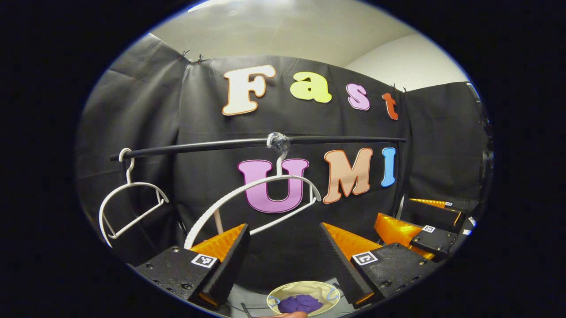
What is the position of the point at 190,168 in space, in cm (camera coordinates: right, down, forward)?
(-39.7, 3.2, 51.5)

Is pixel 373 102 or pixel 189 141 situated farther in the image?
pixel 373 102

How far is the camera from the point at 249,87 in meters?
0.57

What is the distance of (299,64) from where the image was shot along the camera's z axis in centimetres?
61.5

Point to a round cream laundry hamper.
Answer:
[283,290]

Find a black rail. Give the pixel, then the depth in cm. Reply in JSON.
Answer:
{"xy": [247, 143], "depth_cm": 23.5}

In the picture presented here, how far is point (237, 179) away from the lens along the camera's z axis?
22.58 inches

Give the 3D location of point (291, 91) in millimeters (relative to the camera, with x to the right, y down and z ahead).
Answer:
(39, -384, 602)

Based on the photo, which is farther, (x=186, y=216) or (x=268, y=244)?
(x=268, y=244)

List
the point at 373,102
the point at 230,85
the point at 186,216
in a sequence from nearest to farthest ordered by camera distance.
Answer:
the point at 186,216, the point at 230,85, the point at 373,102

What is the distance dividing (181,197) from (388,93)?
1.54 meters

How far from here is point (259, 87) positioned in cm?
57.7

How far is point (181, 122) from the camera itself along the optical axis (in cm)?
50.9

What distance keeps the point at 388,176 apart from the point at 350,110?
0.49 metres

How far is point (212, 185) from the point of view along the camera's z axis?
0.54 metres

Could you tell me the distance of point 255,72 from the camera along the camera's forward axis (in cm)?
57.4

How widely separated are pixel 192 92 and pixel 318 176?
0.79 meters

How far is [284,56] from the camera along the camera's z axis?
60.6 cm

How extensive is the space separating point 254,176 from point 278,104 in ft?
1.25
